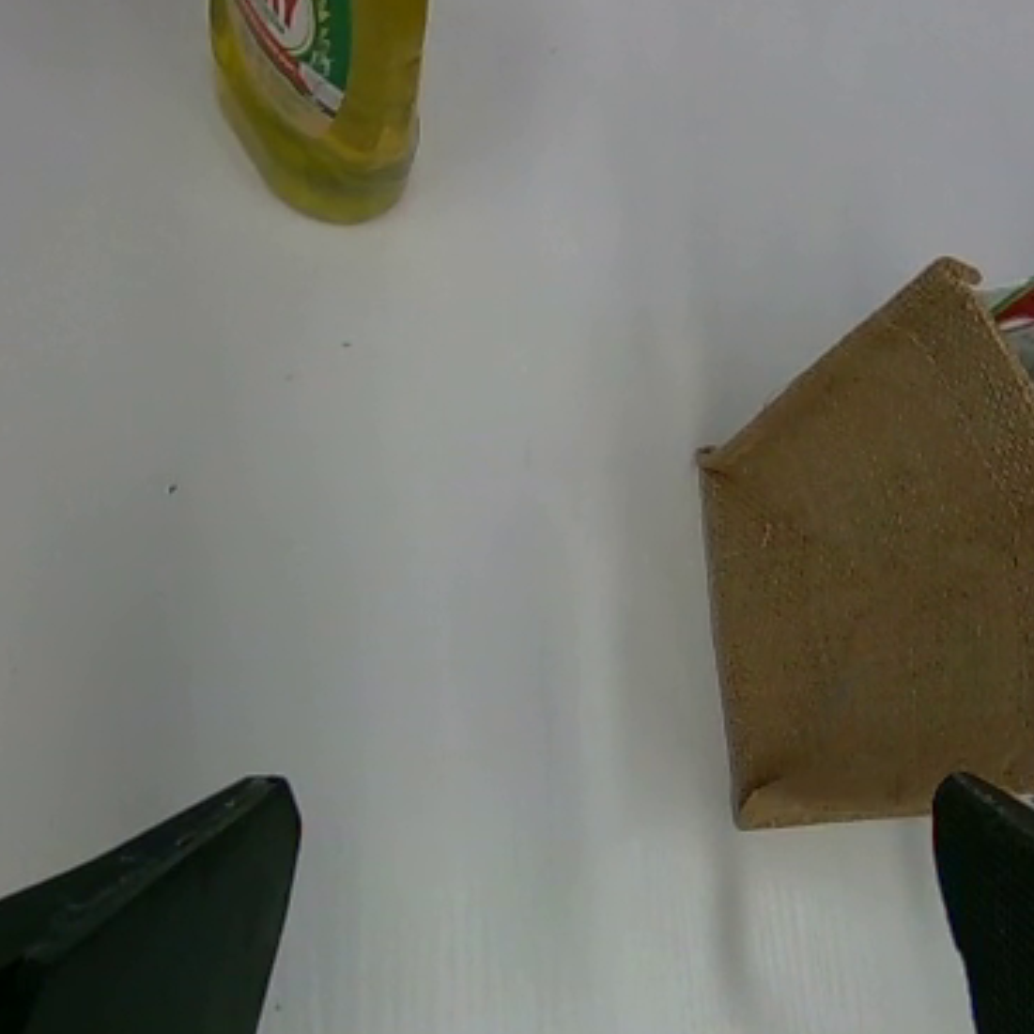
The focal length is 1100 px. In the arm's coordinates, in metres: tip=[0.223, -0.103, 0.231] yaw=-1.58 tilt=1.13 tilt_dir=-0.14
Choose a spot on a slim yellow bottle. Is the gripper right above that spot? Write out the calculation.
Slim yellow bottle: at (316, 60)
Going straight down, the gripper lands at: (428, 874)
Offset right in the picture ≈ -0.051 m
Offset up in the picture ≈ 0.227 m
Picture right, in the arm's axes = (cos(yaw), sin(yaw)) = (cos(-1.58), sin(-1.58)) = (-0.009, -1.000)
Picture up, in the arm's axes = (-sin(yaw), cos(yaw)) = (1.000, -0.009)
Move = offset right × picture right + offset up × picture up = -0.051 × (-0.009, -1.000) + 0.227 × (1.000, -0.009) = (0.227, 0.049) m
New position = tip + move = (0.223, -0.103) + (0.227, 0.049) = (0.450, -0.054) m
Length of the move = √(0.227² + 0.049²) = 0.232 m
Lined up (within 0.02 m)? 0.232 ≥ 0.02, so no
